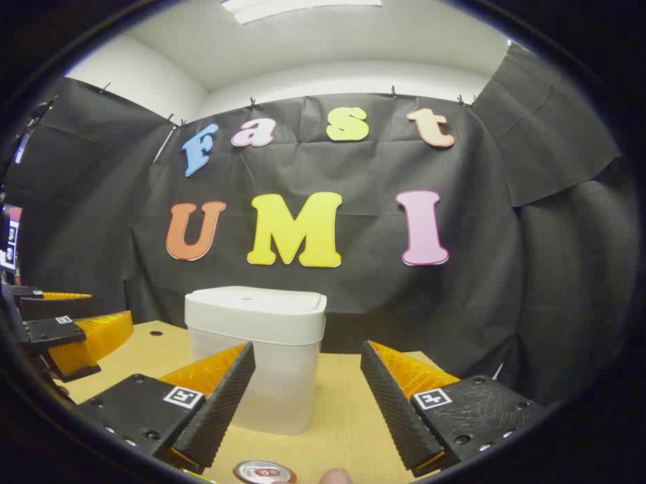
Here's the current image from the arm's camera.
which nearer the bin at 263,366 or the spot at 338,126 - The bin at 263,366.
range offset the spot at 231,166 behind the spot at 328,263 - 6.0 in.
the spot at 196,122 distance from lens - 41.3 in.
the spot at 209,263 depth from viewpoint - 32.0 in.
